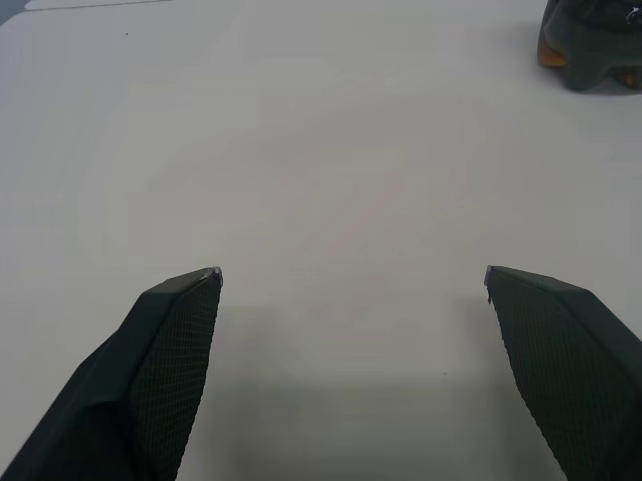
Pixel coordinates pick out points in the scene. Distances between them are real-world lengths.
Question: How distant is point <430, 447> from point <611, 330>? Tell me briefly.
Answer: It comes to 4.8 cm.

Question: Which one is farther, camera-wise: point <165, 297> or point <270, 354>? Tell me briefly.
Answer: Point <270, 354> is the farther one.

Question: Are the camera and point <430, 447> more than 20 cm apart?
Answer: Nope.

